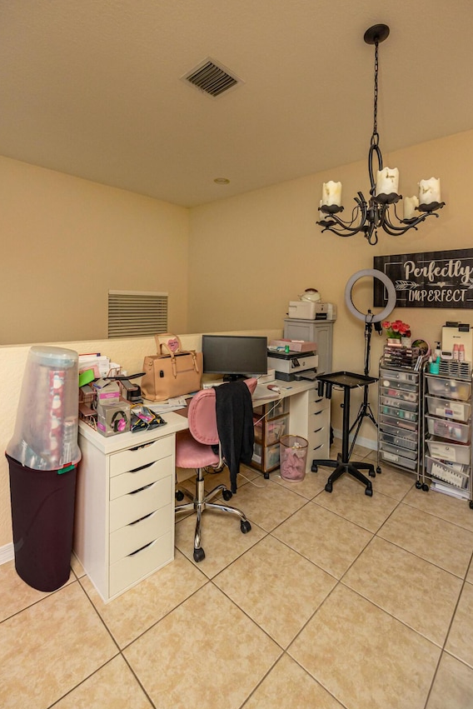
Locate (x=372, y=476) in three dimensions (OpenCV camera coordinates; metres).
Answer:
(1.18, 1.05, 2.83)

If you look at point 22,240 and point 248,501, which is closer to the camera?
point 248,501

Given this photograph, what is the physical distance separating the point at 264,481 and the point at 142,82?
120 inches

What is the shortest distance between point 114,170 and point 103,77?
157cm

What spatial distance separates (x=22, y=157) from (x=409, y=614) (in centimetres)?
468

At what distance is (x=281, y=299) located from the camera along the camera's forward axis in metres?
3.87

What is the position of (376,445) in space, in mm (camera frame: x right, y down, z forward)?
(1381, 882, 3196)

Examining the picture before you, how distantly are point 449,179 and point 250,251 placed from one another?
2.22m

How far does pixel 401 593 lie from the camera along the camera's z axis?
1.71 m

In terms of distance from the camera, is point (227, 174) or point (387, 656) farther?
point (227, 174)

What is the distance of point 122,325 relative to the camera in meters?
4.36

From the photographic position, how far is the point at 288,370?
2829 mm

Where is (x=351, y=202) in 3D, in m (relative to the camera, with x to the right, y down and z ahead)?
(1.20, -1.58, 3.27)

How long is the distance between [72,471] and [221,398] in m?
0.85

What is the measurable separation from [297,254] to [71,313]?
2.75m

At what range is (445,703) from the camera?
126 centimetres

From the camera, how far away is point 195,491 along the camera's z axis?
7.79ft

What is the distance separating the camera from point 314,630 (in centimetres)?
153

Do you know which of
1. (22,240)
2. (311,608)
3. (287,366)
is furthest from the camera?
(22,240)

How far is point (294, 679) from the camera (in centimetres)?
134

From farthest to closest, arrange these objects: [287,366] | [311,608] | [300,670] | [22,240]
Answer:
[22,240], [287,366], [311,608], [300,670]

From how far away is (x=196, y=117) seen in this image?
2.40 m

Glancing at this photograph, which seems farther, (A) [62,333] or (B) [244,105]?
(A) [62,333]
